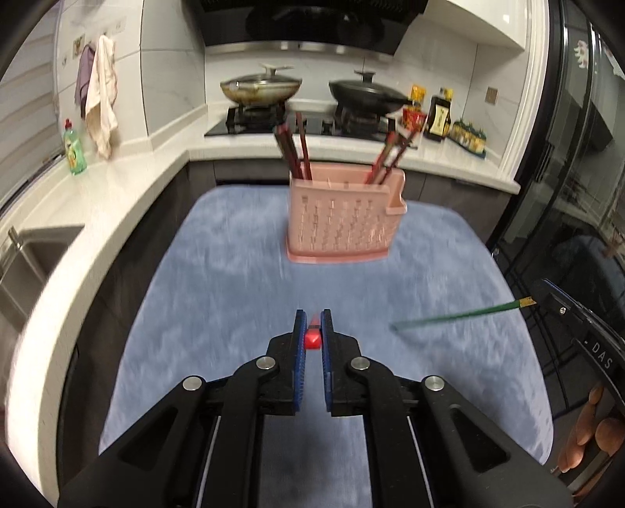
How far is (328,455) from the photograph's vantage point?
0.192 m

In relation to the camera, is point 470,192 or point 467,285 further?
point 470,192

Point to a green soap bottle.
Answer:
(74, 149)

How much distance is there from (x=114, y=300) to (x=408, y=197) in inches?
36.01

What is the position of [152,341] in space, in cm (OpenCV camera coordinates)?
(-22.0, 12.1, 25.9)

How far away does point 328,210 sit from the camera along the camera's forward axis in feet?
1.088

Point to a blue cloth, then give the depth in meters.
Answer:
(234, 274), 0.363 meters

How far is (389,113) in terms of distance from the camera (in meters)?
0.790

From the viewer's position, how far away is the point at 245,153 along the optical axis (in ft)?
2.130

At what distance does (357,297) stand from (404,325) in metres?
0.083

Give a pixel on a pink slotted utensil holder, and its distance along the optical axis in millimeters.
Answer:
(344, 219), 343 millimeters

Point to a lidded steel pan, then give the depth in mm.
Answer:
[260,88], 658 mm

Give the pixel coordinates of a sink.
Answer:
(27, 258)

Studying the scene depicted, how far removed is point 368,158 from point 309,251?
448mm

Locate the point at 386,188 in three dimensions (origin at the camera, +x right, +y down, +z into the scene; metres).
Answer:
(0.103, -0.091, 0.317)

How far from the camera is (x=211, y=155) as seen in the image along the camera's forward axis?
0.637m

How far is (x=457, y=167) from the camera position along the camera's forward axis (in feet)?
2.333

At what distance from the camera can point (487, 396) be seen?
23.6 cm

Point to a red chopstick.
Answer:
(313, 339)

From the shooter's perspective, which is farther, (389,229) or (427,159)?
(427,159)

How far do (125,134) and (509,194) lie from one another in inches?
60.02

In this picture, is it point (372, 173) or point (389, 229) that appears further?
point (389, 229)

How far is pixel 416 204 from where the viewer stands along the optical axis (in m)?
0.584
